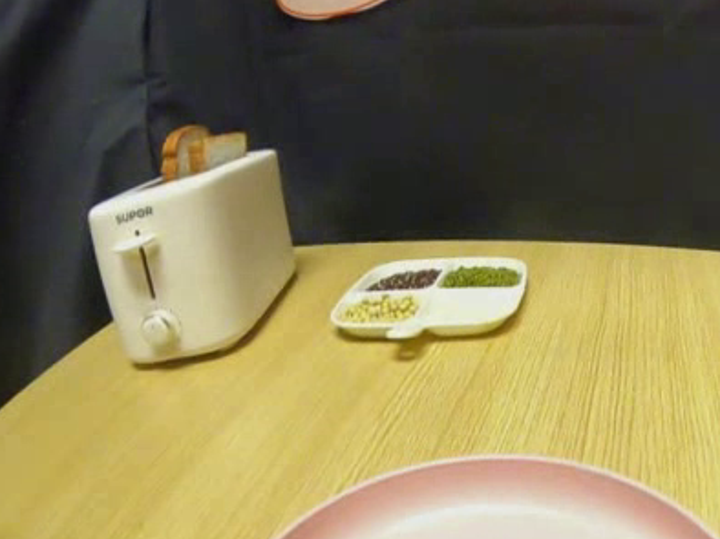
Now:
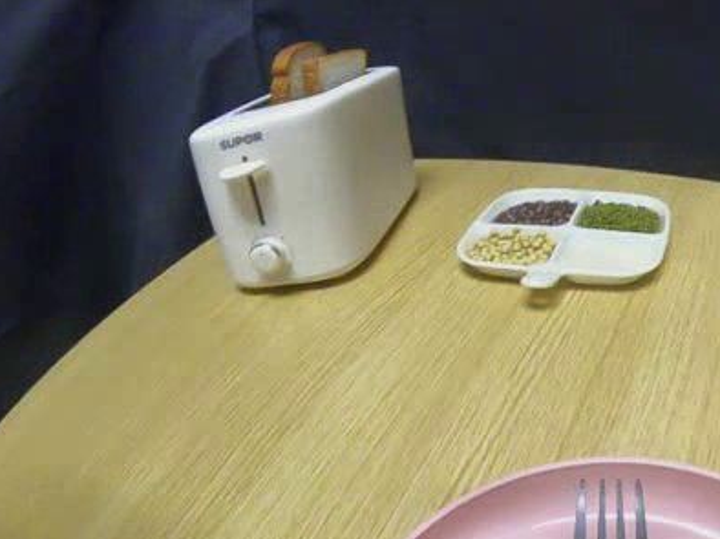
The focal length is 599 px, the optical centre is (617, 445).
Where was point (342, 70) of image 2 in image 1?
[225, 151]
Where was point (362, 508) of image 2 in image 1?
[243, 533]
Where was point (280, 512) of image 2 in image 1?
out of view
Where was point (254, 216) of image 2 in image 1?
[146, 289]
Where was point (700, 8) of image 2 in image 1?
[546, 79]
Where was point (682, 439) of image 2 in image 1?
[538, 450]
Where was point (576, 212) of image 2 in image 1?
[440, 277]
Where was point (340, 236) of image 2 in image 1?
[225, 308]
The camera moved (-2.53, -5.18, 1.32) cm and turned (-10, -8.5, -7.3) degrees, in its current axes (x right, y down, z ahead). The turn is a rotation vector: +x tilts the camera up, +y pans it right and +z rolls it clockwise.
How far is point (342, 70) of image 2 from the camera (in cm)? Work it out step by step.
Match in image 1: (225, 151)
Lens distortion: too large to triangulate
Depth ≈ 33.9 cm
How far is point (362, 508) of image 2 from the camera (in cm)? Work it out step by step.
Match in image 1: (243, 533)
Lens distortion: too large to triangulate
Depth ≈ 26.2 cm
